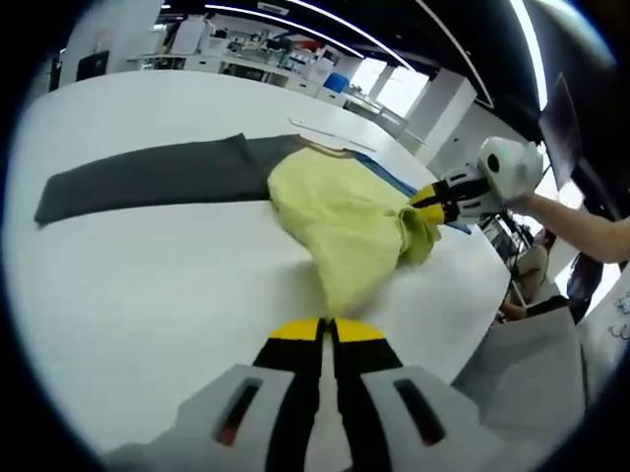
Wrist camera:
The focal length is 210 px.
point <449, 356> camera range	18 cm
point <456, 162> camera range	419 cm
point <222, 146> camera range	26 cm
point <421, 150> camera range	394 cm
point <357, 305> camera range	17 cm
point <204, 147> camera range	24 cm
